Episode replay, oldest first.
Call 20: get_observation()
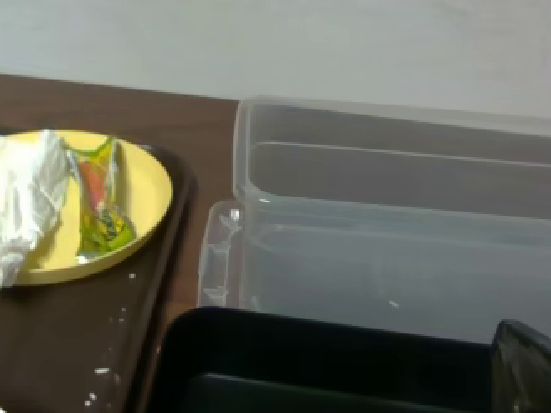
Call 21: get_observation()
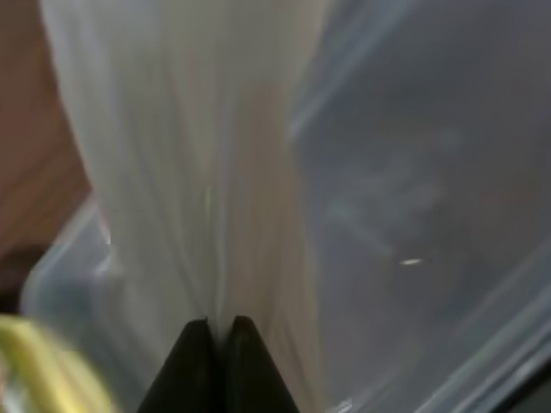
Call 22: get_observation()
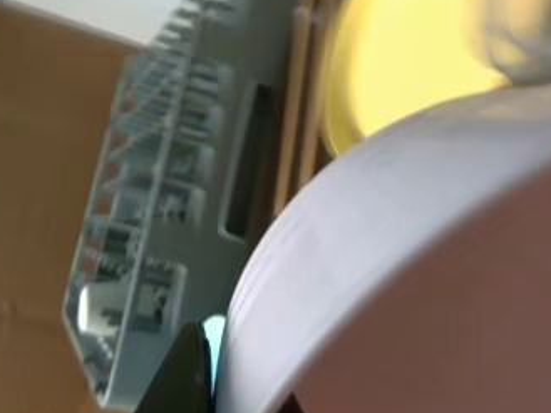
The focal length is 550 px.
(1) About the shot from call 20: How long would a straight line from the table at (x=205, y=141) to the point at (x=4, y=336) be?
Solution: 10.8 inches.
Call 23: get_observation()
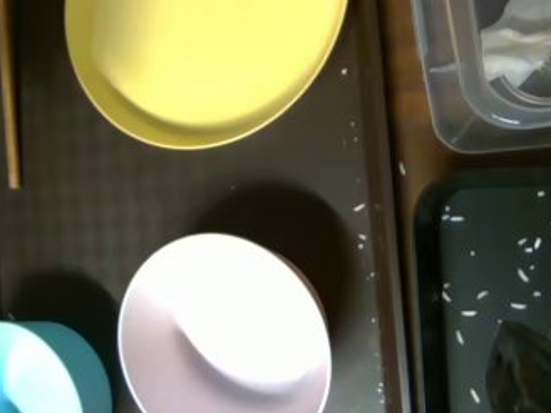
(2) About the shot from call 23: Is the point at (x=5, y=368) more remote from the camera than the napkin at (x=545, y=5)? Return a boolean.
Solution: True
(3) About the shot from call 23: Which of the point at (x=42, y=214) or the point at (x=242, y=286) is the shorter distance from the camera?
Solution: The point at (x=242, y=286).
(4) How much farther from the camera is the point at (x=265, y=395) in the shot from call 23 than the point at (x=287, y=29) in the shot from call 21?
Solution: 1.8 inches.
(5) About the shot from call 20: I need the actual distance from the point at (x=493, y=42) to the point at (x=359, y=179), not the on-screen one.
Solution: 10.8 inches.
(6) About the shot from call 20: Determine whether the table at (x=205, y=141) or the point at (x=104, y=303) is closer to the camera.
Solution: The point at (x=104, y=303).
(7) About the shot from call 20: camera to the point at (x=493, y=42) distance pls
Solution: 21.9 inches.
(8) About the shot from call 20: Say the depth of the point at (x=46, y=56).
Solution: 22.9 inches.
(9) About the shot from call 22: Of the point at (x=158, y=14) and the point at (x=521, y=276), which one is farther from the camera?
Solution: The point at (x=158, y=14).
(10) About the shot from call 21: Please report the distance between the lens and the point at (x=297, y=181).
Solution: 10.5 inches.
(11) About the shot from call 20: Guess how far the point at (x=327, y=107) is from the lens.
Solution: 14.3 inches.
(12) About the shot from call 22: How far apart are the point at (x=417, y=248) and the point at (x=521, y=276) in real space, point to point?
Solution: 2.3 inches.
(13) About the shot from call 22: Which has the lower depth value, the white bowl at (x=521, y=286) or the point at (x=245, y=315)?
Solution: The point at (x=245, y=315).
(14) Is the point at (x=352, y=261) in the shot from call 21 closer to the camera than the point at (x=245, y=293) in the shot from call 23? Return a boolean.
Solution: True
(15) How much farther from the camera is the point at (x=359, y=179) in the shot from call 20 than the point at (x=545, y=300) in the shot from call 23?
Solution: 4.2 inches.
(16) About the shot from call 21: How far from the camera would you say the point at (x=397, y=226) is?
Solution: 9.9 inches.
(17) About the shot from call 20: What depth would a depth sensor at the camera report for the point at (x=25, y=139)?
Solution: 16.9 inches.
